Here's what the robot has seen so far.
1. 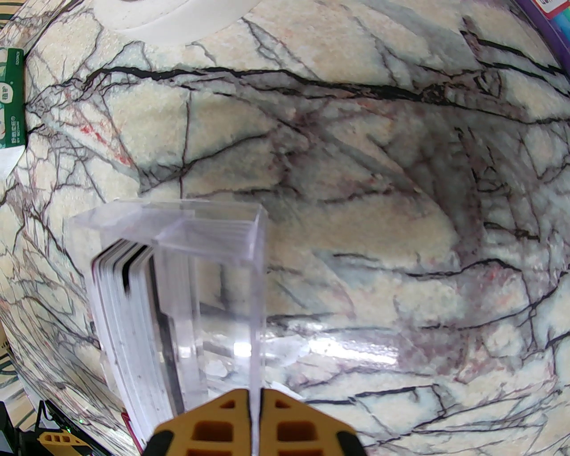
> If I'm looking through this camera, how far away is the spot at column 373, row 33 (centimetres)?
10.5
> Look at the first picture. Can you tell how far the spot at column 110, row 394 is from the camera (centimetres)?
25.4
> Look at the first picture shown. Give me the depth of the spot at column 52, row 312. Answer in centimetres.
26.4
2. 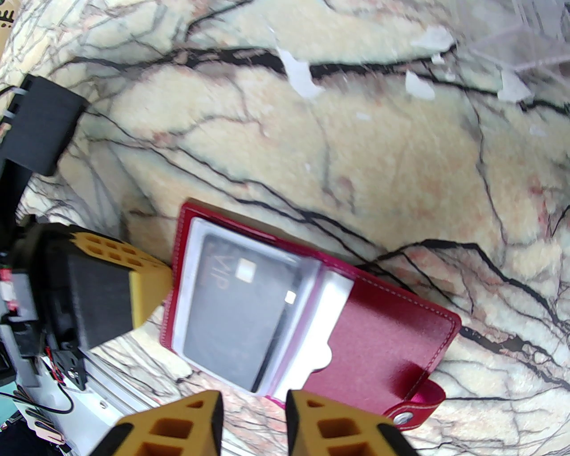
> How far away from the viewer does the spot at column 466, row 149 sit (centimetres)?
10.5
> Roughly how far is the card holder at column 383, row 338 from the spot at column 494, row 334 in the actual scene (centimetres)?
7.0
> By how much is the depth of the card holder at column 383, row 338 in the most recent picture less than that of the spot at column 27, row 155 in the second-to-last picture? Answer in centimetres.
10.2
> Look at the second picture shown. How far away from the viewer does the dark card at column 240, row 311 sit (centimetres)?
15.0
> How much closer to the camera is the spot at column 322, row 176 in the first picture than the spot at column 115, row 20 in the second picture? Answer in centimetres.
3.1
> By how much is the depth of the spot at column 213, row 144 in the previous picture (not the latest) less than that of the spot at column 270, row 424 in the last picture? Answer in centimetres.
3.0
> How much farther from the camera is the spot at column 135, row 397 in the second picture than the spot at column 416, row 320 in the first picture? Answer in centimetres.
10.9
